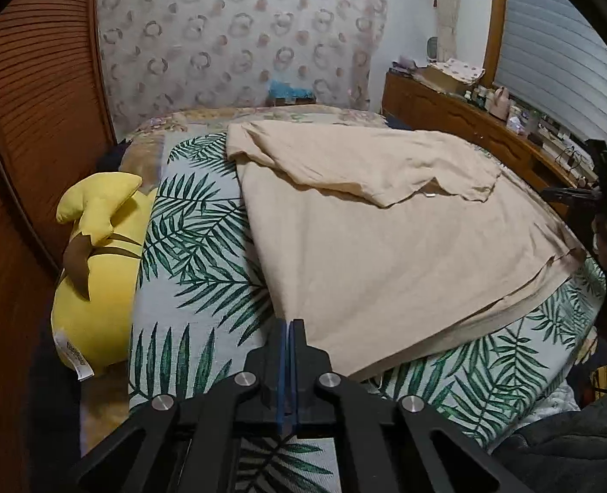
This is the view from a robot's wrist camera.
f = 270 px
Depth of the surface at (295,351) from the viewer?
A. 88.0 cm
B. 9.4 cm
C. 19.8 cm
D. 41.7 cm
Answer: B
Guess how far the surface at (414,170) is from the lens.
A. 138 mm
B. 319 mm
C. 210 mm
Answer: B
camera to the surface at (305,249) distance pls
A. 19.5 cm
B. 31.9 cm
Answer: A
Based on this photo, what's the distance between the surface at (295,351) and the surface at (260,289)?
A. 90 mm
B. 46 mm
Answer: A
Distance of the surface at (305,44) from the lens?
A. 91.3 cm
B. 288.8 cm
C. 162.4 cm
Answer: C
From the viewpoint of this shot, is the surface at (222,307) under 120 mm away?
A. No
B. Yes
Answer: A
